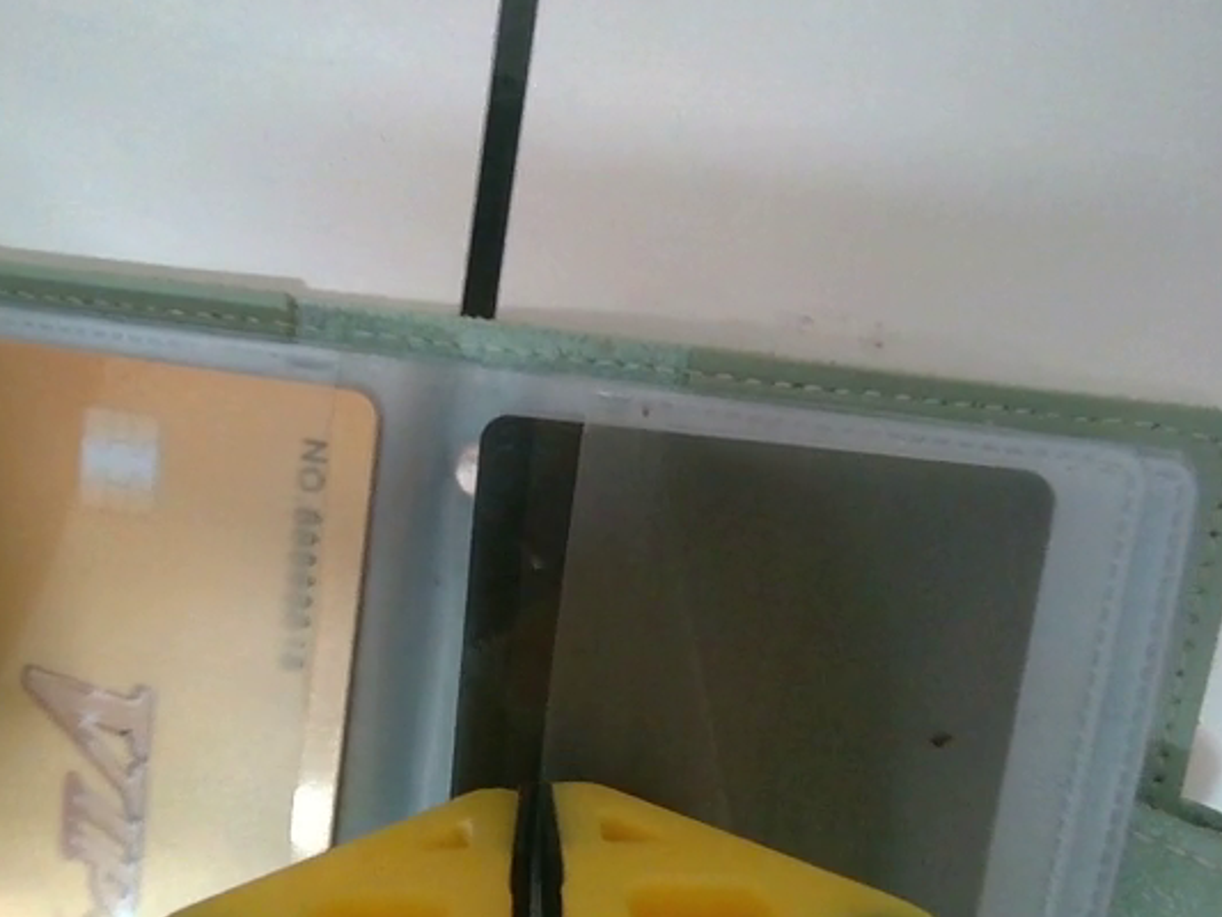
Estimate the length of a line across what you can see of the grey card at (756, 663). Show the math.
Actual size ~ 4.9 cm
Opposite edges: (558, 628), (1014, 709)
Size in the image = sqrt((1014 - 558)**2 + (709 - 628)**2) = 463 px
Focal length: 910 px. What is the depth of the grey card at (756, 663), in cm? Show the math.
Depth = focal length * actual size / size in the image = 910 * 4.9 / 463 = 9.6 cm
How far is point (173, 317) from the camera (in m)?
0.103
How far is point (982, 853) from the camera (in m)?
0.098
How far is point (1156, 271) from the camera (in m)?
0.091
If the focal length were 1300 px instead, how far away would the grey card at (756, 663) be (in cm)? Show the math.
Depth = focal length * actual size / size in the image = 1300 * 4.9 / 463 = 13.8 cm
